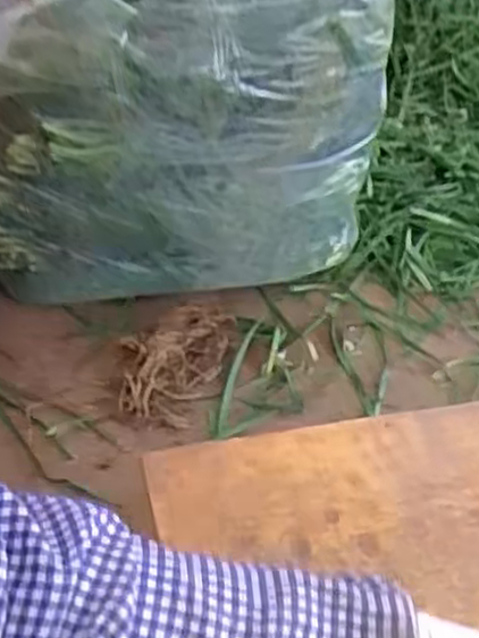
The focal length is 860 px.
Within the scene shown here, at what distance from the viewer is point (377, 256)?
1430 millimetres

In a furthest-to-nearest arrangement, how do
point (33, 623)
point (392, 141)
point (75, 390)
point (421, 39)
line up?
point (421, 39)
point (392, 141)
point (75, 390)
point (33, 623)

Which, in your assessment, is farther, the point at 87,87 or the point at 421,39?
the point at 421,39

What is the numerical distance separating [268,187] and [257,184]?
20 millimetres

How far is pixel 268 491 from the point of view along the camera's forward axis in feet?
2.127

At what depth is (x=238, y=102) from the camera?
43.41 inches

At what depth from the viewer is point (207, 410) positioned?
119.7 cm

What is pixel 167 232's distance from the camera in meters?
1.217

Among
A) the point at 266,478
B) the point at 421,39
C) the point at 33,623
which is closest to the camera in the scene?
the point at 33,623

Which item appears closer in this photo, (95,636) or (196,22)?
(95,636)

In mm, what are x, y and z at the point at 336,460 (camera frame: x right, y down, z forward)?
(77, 112, 675)

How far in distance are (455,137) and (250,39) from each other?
0.708m

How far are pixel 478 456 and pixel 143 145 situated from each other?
24.89 inches

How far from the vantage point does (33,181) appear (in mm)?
1210

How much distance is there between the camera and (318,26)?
1.056m

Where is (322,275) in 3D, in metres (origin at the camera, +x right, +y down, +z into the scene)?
(0.134, -0.069, 1.387)

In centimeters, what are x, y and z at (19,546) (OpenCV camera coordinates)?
(-8.4, 8.7, 33.2)

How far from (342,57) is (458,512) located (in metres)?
0.653

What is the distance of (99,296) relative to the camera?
1.351 metres

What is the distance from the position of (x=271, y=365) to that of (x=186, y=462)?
585 mm

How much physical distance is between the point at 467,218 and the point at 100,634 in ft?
4.174

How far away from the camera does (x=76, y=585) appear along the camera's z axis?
0.326 m
